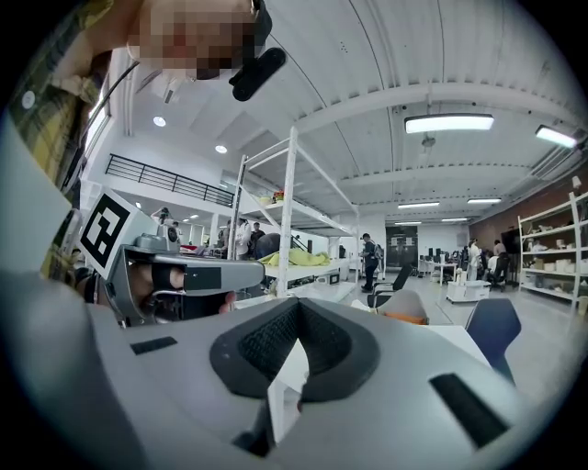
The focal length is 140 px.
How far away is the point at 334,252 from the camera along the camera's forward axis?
2.681 m

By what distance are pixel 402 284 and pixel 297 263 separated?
1608mm

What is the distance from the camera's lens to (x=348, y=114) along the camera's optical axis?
51.85 inches

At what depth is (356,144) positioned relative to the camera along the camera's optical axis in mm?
2068

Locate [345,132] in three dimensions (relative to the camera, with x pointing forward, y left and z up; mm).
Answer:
(1841, -767, 1561)

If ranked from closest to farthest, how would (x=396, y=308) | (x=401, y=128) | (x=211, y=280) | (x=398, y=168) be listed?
(x=211, y=280), (x=396, y=308), (x=401, y=128), (x=398, y=168)

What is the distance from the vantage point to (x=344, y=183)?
10.935ft

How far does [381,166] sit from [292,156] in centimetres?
268.6

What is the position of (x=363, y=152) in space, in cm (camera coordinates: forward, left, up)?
(225.6, -124.5, 148.5)

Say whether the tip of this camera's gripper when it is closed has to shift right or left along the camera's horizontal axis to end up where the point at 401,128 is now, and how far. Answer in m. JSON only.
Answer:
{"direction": "right", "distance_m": 1.581}

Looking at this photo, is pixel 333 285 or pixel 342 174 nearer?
pixel 333 285

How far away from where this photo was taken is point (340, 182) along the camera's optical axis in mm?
3374

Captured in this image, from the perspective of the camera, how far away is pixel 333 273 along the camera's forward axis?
2.135m

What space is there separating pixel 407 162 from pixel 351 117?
164.2 centimetres

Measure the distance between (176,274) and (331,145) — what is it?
2.703 meters

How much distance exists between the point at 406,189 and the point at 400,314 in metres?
3.726

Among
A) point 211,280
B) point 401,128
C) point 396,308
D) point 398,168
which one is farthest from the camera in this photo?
point 398,168

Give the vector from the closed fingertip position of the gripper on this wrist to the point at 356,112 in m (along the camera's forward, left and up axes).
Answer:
(1.158, -0.716, 1.471)

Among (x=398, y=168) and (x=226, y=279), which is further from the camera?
(x=398, y=168)

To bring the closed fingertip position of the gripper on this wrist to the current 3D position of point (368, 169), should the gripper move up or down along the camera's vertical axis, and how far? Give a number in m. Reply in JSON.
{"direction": "up", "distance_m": 1.452}

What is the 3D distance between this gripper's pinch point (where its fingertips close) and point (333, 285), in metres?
2.204

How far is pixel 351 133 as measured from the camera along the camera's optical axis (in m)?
1.844

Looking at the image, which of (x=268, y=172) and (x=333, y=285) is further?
(x=333, y=285)

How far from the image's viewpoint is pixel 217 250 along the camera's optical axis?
197.43 inches

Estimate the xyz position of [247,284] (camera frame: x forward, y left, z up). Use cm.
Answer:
(12.4, 4.7, -5.0)

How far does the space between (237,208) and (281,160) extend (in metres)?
0.563

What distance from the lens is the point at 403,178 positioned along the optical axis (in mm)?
2527
